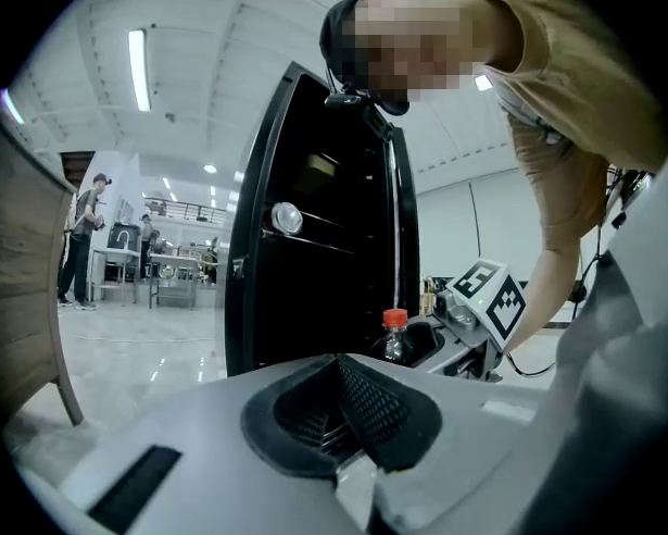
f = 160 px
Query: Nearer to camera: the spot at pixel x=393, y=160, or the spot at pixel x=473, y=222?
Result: the spot at pixel x=393, y=160
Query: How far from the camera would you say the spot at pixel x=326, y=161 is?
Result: 1.5 feet
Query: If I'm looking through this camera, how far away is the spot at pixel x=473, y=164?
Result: 7.2 feet
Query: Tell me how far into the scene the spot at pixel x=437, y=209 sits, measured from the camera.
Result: 9.7 feet
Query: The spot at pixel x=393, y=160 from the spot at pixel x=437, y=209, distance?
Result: 10.8 feet
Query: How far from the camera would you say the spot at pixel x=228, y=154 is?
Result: 8.1 feet
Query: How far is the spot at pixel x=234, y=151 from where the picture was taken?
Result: 8.0 feet
